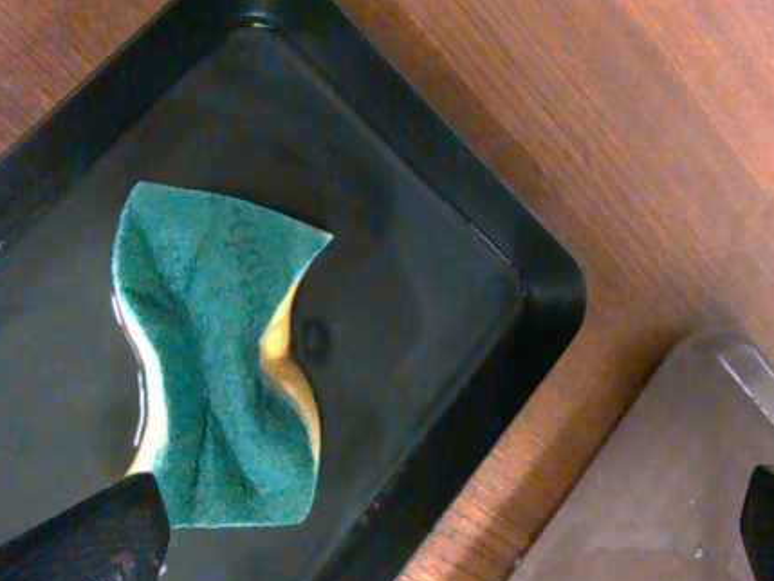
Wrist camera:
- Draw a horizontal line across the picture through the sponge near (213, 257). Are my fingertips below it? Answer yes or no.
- Yes.
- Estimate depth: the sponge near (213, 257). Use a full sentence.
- From the lens, the sponge near (213, 257) is about 7.8 inches away.
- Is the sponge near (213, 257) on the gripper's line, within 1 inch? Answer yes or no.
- no
